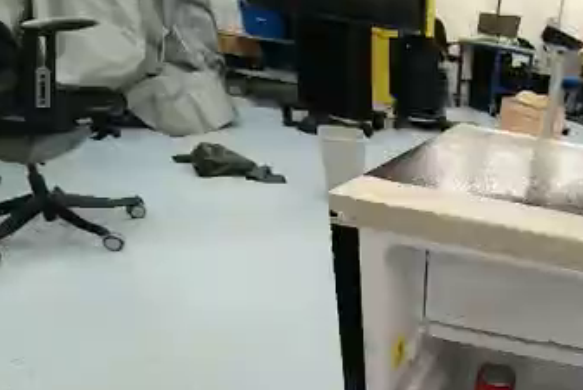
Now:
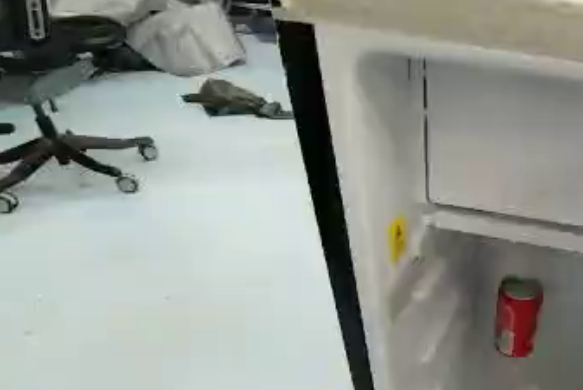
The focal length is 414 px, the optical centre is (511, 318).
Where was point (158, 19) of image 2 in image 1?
[155, 83]
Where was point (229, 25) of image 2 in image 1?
[223, 89]
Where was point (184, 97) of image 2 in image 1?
[175, 158]
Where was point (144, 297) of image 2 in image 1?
[125, 358]
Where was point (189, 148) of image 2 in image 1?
[178, 207]
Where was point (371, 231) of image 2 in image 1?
[382, 353]
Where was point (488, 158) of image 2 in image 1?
[474, 293]
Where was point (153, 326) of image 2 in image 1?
[132, 389]
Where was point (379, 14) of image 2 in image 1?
[405, 228]
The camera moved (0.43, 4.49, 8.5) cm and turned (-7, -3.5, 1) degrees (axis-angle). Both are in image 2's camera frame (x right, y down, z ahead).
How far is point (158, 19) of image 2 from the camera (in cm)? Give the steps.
In image 1: (155, 83)
Lens distortion: too large to triangulate
Depth: about 289.9 cm
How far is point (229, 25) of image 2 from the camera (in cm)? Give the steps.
In image 1: (223, 89)
Lens distortion: too large to triangulate
Depth: about 341.0 cm
